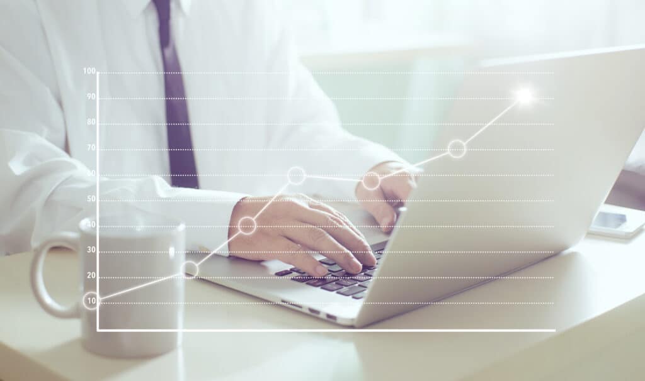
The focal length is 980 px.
Need depth of the laptop keyboard @ 337,277 from the camera. Report lengths in mm. Leave out the unit.
Answer: 880
depth of the white ceramic mug @ 124,283
Report lengths in mm. Leave out the unit.
Answer: 734
How far are the laptop keyboard @ 337,277 and the white ceramic mug @ 124,283 from each other (mm)? Leave out the unit.
Answer: 219
What distance is the surface at 137,193 from the camera at (mm)? Leave out the unit.
Answer: 995
depth of the surface at 176,122 relative to the surface at 114,190, how much more
Report lengths in mm. Leave out the unit.
Answer: 308
Along the viewing direction, how far away is the surface at 9,326 (mm)? Leave out the unit.
Answer: 789
How far is the surface at 137,193 from the surface at 9,326 (mm)? Leave out the unit.
Answer: 241
